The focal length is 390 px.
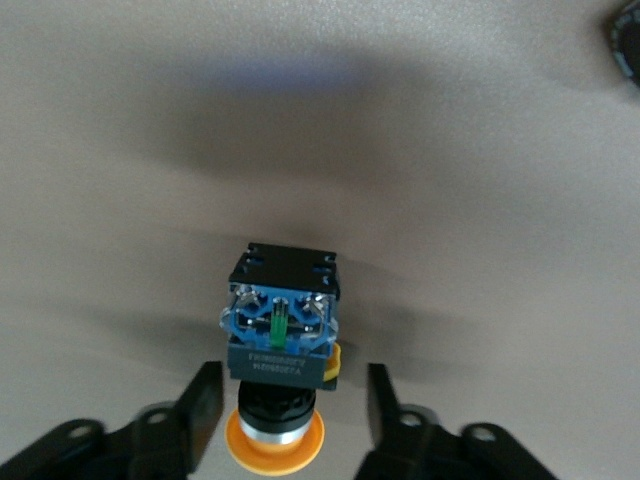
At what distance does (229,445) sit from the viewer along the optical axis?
145 millimetres

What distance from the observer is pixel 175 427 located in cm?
11.3

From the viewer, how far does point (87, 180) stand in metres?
0.13

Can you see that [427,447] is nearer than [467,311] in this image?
Yes

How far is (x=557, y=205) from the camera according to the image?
12.9 cm

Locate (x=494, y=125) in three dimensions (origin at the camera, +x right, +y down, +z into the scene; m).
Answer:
(0.053, -0.036, 0.119)

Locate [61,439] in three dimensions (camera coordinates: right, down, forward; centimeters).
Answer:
(-6.9, 5.2, 10.1)

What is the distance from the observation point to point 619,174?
12.4 cm

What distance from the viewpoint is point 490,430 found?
0.341 ft

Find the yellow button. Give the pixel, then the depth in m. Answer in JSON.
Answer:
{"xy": [274, 459], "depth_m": 0.142}

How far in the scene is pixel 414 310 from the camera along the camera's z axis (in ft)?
0.49

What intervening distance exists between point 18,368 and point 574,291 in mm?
233

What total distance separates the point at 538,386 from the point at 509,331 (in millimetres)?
34

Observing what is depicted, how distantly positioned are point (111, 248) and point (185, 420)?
0.224ft

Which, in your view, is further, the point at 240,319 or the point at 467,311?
the point at 467,311

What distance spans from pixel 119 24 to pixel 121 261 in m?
0.08

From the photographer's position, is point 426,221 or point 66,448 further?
point 426,221

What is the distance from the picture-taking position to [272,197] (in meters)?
0.13
